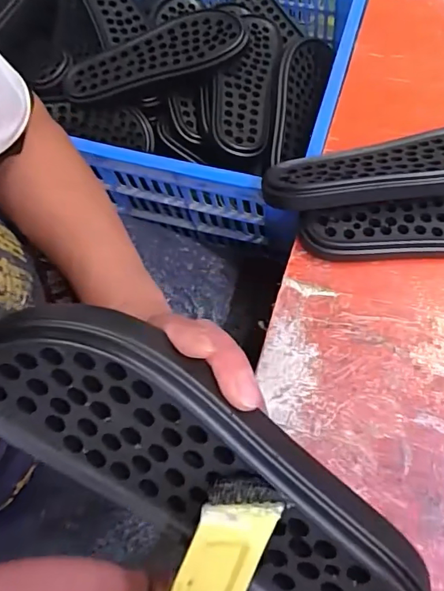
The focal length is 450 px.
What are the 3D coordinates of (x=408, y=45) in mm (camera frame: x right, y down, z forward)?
(260, -350, 564)

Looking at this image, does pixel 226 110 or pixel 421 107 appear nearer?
pixel 421 107

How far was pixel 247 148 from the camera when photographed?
1.953 ft

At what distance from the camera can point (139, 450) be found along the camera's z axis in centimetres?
26.7

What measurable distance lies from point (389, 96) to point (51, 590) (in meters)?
0.562

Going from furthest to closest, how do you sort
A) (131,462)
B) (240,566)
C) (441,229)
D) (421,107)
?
(421,107) → (441,229) → (131,462) → (240,566)

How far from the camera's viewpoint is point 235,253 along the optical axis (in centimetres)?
75.2

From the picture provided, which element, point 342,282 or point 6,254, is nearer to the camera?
point 6,254

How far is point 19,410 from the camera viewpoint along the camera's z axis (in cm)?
27.9

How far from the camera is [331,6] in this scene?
704 millimetres

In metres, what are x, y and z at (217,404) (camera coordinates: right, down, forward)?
(0.000, 0.050, 0.233)

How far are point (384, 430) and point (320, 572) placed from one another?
17.2 centimetres

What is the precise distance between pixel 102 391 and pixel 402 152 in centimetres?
38.9

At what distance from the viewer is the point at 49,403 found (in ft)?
0.889

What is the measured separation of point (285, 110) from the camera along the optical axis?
634mm

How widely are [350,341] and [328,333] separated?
0.022 meters

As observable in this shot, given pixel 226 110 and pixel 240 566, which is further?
pixel 226 110

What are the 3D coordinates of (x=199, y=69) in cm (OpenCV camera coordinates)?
(-3.1, -32.6, 61.8)

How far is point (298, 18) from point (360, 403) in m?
0.700

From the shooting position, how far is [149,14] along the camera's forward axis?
72.7 cm

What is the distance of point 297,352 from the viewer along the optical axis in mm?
433

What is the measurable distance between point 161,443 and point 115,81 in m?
0.557

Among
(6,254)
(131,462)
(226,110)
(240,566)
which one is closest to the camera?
(240,566)
